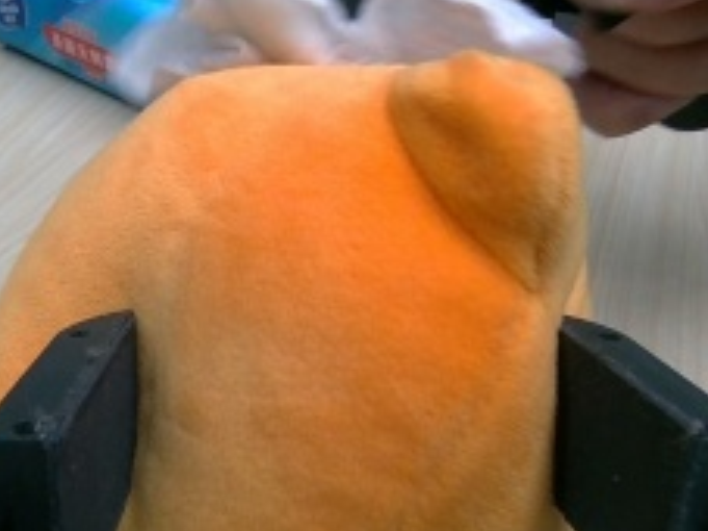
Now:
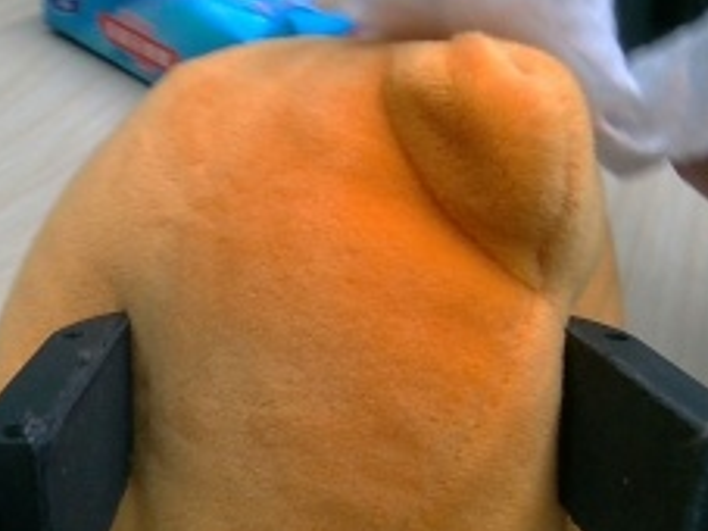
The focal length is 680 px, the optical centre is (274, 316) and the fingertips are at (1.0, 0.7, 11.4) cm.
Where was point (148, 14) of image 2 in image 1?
[88, 20]
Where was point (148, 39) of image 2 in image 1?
[91, 45]
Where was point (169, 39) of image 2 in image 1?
[109, 42]
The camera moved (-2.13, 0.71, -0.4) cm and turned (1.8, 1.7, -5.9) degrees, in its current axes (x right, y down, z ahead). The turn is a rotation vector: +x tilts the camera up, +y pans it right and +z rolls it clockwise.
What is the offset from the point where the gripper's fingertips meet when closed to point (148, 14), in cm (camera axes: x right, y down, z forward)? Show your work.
Same point in image 1: (88, 20)
Lens distortion: small
Corrected for the turn = (88, 20) rotated by (-1.8, -1.7, 5.9) degrees = (99, 24)
Shift in x = 99 - 148 = -49 px
Pixels from centre = 99 - 274 = -175 px
Depth = (focal length * move right - pixels from centre * move ahead) / shift = (680 * (-2.13) - (-175) * (-0.4)) / (-49) = (-1448.4 - 70) / (-49) = -1518.4 / (-49) = 31.0 cm
Right of the camera = (x - centre x) * depth / focal length = (148 - 274) * 31.0 / 680 = -5.7 cm
Down from the camera = (y - centre y) * depth / focal length = (14 - 316) * 31.0 / 680 = -13.8 cm
Offset = (right, down, depth) - fingertips = (-5.7, -13.8, 31.0) - (1.0, 0.7, 11.4) = (-6.7, -14.5, 19.6) cm
Would the fingertips close on that exact spot? no
